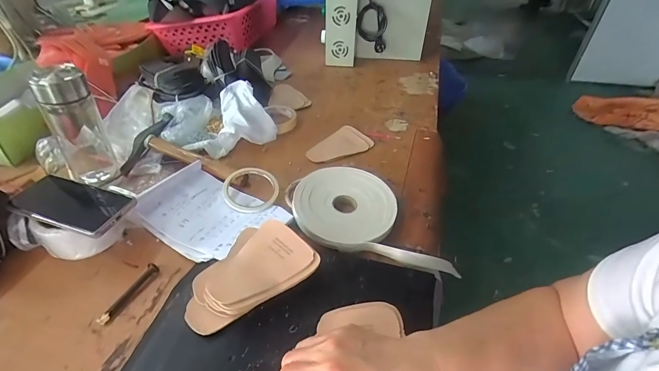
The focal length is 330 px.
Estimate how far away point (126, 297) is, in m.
0.419
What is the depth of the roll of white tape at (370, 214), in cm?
52.4
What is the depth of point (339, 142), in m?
0.664
